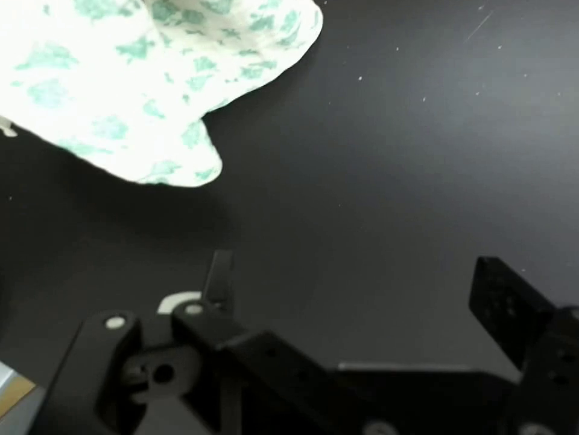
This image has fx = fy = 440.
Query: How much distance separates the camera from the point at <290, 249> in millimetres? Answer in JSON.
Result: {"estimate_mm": 332}
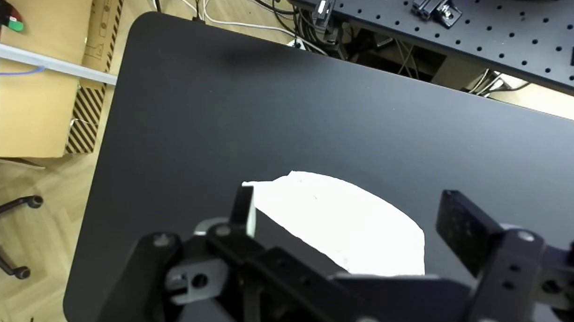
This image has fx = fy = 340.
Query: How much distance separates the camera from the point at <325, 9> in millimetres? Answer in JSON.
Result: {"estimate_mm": 519}
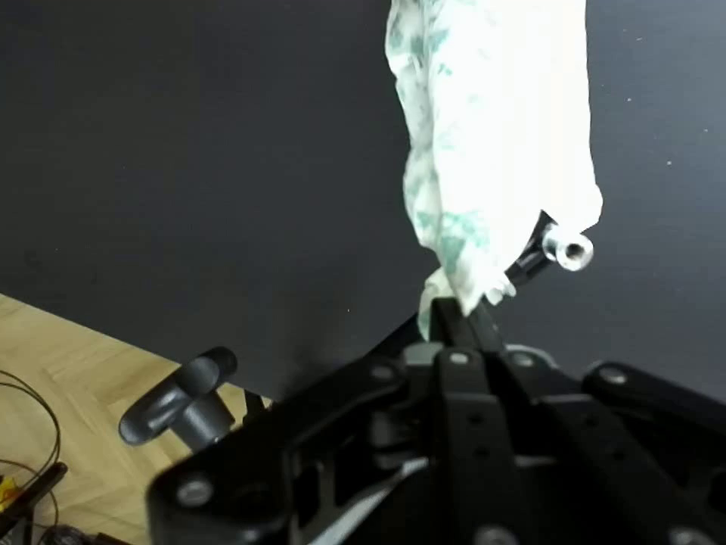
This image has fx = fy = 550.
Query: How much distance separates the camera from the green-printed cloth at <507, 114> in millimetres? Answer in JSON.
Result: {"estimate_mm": 160}
